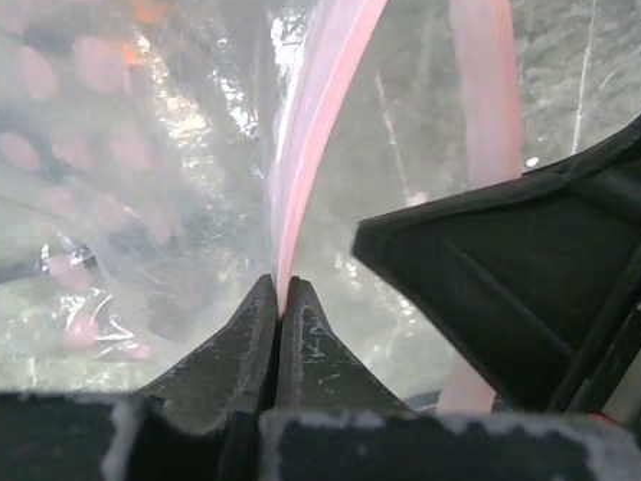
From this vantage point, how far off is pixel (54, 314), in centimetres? 40.5 centimetres
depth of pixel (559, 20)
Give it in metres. 0.388 metres
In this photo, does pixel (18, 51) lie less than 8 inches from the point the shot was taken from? No
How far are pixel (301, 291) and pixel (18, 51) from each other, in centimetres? 33.2 centimetres
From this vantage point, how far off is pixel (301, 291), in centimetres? 13.1 centimetres
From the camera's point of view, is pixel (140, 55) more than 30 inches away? No
